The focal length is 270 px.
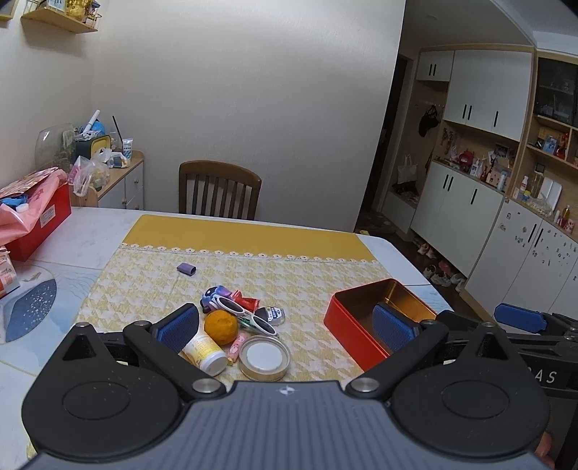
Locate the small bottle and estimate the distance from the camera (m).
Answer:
[204, 353], 0.326 m

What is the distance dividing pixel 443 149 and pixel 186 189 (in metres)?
2.53

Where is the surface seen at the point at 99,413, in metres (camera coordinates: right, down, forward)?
(-0.042, 0.039, 0.040)

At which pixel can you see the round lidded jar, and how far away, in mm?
(264, 357), 372 mm

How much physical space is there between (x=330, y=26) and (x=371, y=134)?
0.67m

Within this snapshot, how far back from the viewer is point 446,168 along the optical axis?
2244 mm

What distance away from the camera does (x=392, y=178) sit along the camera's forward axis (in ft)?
10.36

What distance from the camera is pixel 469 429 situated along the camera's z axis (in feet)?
0.12

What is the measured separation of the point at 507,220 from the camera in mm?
1579

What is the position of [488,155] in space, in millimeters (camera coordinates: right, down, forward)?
(1996, -845, 2013)

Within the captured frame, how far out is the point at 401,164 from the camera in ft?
10.06

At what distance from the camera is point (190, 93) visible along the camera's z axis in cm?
113.4

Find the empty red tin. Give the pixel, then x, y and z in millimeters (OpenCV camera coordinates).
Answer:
(347, 327), at (102, 144, 428)

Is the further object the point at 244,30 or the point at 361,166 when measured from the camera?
the point at 361,166

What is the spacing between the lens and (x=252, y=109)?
48.99 inches

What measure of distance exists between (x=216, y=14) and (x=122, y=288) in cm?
130.4

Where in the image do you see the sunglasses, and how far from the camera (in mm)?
(243, 313), 415 mm

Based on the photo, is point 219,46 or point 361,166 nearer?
point 219,46

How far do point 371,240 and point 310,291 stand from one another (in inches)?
15.19

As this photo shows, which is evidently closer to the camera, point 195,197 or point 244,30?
point 244,30

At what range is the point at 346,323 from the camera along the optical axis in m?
0.43
